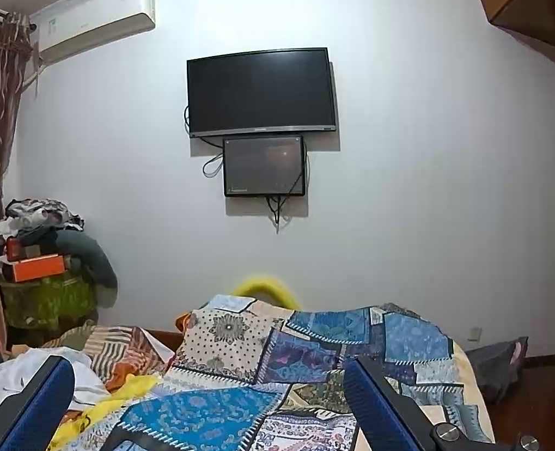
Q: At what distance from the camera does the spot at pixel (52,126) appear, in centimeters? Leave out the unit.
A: 178.3
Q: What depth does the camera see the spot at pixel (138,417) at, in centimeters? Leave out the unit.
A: 46.2
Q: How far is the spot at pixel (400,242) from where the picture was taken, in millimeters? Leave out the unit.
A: 1625
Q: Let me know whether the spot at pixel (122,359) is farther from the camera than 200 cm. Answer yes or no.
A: no
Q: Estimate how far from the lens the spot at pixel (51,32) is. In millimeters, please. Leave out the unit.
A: 1609
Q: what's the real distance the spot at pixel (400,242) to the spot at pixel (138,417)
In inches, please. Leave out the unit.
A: 57.6
